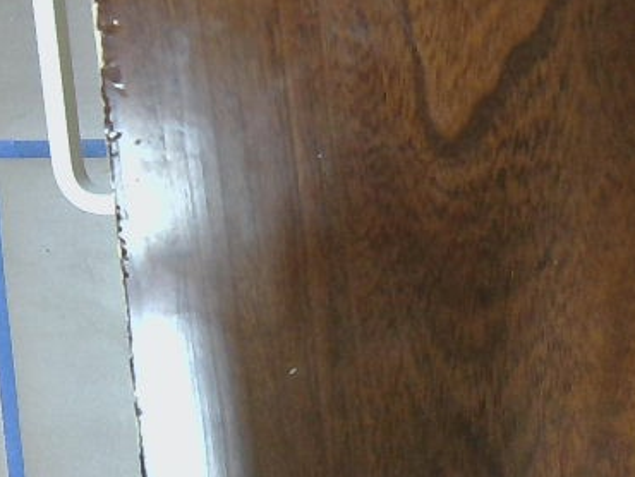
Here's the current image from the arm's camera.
Question: I'd like the distance from the camera to the point at (385, 409). A rough figure will do.
Answer: ~25 cm

Question: Let me know the depth of the point at (247, 373). A rough figure will do.
Answer: ~25 cm

Question: At what distance from the camera does the point at (515, 189) appear? A rough figure will do.
Answer: ~23 cm

Question: So how far away from us is the point at (311, 313) in this picture? A rough figure will do.
Answer: ~24 cm

Question: Is it the point at (54, 323) or the point at (141, 129) that's closer to the camera?
Answer: The point at (141, 129)

Question: the depth at the point at (411, 225)? A rough figure will do.
Answer: ~23 cm

Question: How far is it from the point at (411, 225) over to the point at (141, 129)? A rough figure will do.
Answer: ~8 cm

